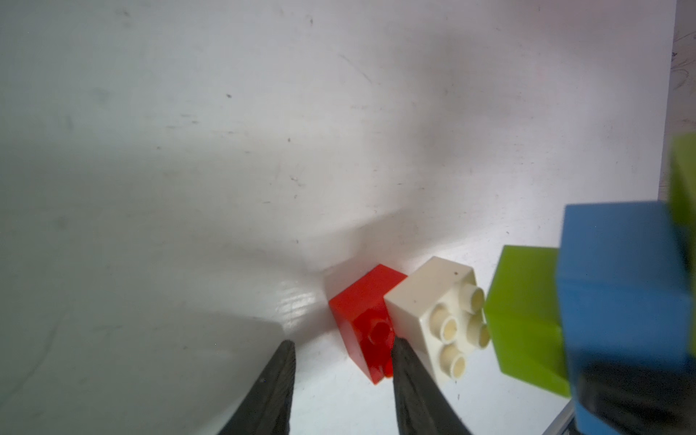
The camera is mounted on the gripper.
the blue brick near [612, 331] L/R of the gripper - Right.
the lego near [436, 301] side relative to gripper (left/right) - Right.
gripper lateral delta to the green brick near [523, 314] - Right 5.6 cm.
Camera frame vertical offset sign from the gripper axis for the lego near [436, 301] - Up.
